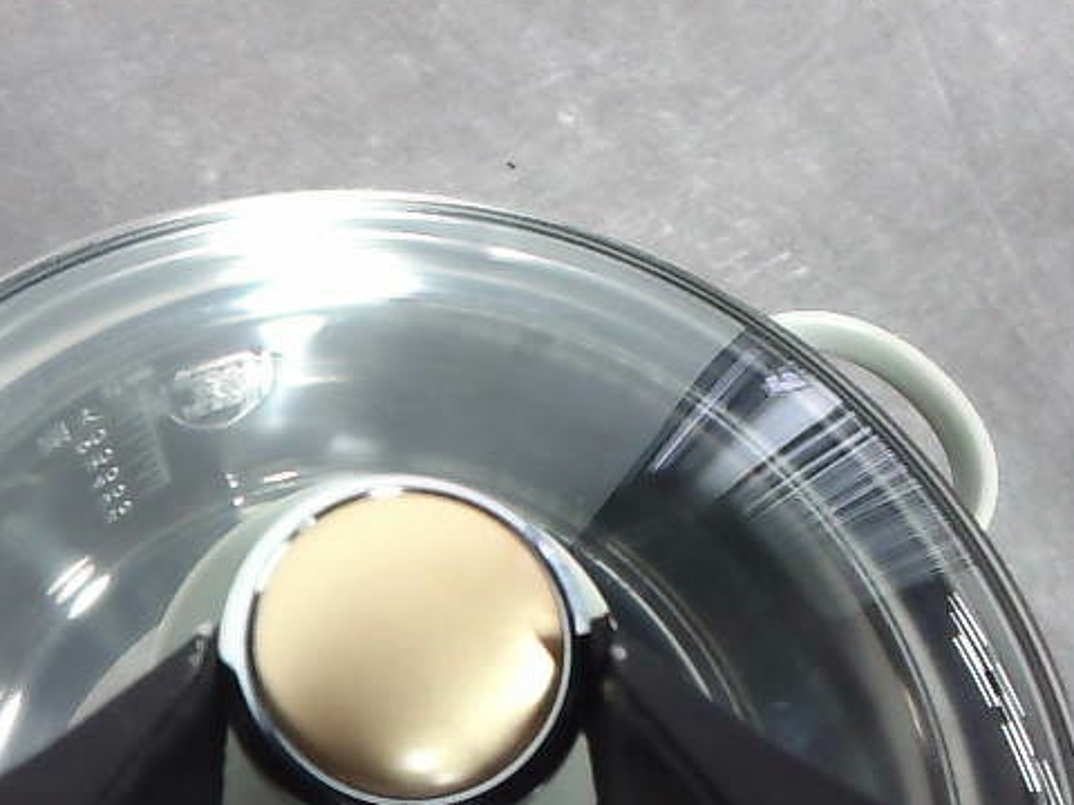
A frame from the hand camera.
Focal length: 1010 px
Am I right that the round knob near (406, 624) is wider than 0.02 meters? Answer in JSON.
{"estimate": true}
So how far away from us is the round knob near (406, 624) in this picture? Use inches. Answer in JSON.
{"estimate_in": 4.6}
